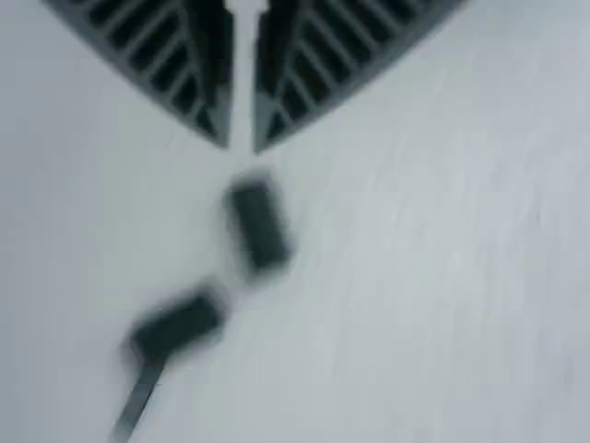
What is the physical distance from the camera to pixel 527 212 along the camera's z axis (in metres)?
0.317

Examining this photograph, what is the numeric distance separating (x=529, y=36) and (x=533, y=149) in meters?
0.090

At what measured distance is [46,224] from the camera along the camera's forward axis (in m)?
0.307

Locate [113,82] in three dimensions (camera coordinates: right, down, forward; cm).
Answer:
(-13.2, -9.9, 31.5)

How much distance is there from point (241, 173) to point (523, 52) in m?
0.238

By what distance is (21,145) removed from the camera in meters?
0.312

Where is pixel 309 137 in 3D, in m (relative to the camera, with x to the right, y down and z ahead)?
(0.015, -0.059, 0.318)

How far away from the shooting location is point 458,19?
0.327 metres

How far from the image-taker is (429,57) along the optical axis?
12.78 inches

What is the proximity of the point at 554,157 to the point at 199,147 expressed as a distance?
0.270m

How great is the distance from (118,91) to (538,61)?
32.3cm

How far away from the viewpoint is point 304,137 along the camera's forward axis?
318 mm

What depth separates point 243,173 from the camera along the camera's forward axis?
0.314 m

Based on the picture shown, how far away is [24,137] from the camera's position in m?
0.313
